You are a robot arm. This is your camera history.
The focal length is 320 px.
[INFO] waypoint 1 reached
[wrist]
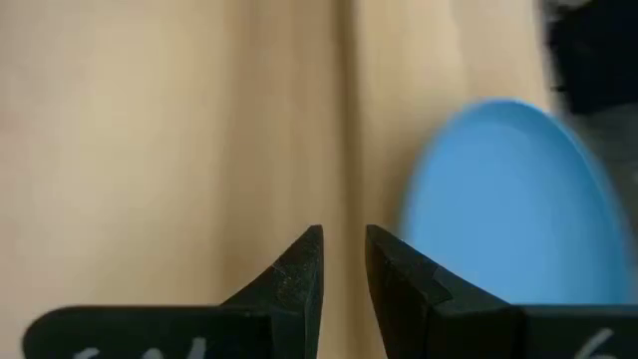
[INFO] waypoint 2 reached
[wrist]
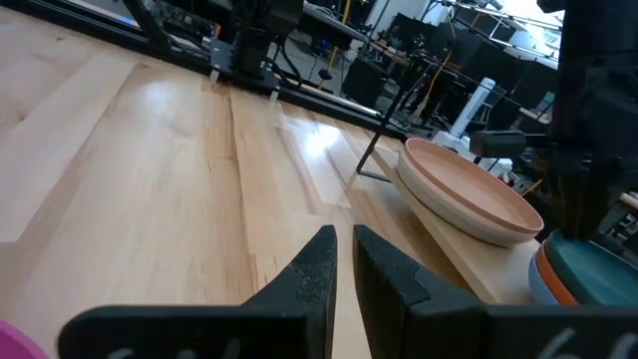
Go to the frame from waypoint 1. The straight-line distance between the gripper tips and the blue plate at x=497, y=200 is 14.2 cm.
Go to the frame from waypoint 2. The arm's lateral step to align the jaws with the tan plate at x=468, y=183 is 20.1 cm right.
